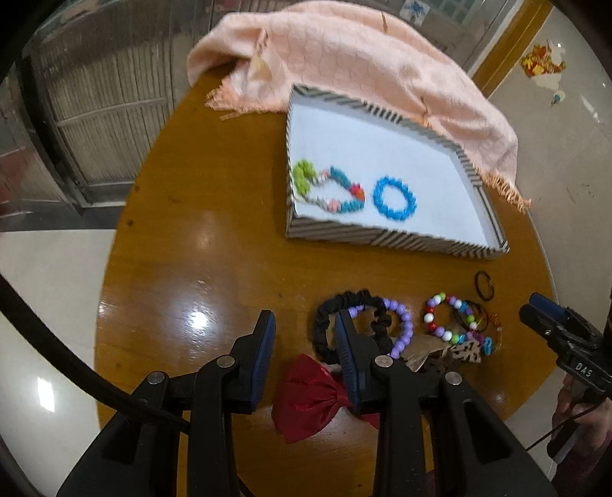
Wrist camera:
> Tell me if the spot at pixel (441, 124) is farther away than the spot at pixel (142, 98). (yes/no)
No
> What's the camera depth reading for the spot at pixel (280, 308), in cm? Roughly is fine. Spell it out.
Eighteen centimetres
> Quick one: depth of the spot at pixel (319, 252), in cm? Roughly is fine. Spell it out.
Twenty-one centimetres
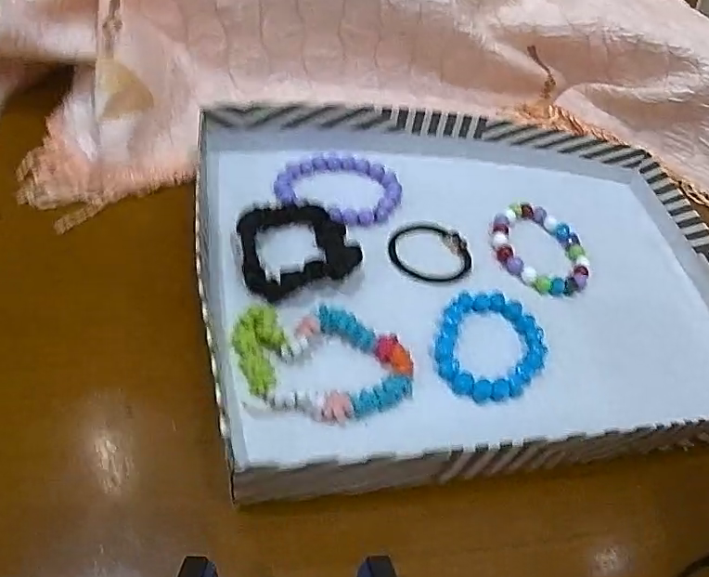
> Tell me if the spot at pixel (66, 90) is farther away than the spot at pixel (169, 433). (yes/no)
Yes
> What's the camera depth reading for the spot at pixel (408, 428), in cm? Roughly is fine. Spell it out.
Twenty-three centimetres
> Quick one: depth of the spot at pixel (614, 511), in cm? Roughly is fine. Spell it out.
Twenty-three centimetres
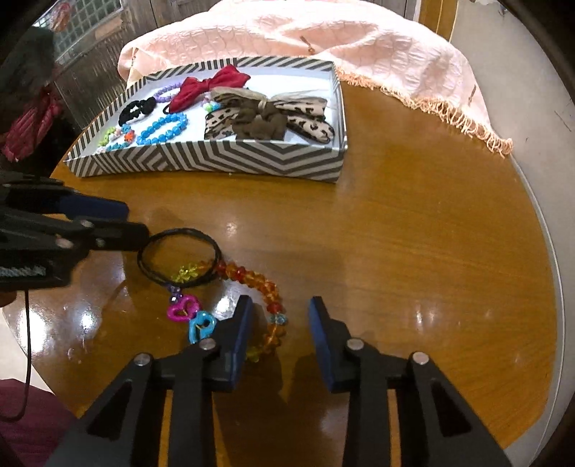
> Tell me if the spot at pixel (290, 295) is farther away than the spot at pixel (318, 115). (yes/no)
No
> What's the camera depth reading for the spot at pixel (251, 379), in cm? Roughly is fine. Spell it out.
Eleven centimetres
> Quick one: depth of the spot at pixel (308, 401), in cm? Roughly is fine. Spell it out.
Ten centimetres
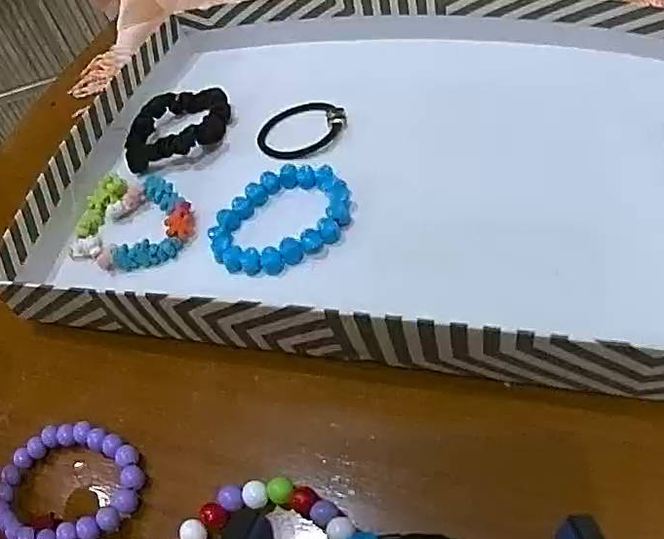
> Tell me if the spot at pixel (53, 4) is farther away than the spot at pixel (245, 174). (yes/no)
Yes
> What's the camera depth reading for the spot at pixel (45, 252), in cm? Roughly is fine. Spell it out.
Twenty-nine centimetres
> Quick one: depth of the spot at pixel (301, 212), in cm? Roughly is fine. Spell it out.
Twenty-seven centimetres
